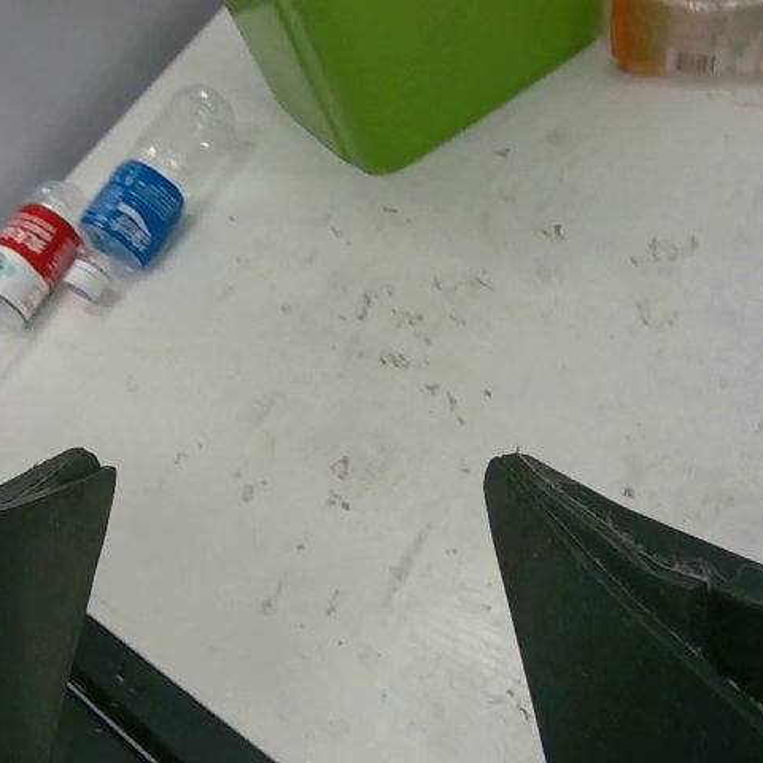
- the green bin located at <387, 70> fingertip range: 0.402 meters
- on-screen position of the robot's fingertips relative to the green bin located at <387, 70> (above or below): below
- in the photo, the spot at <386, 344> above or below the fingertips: above
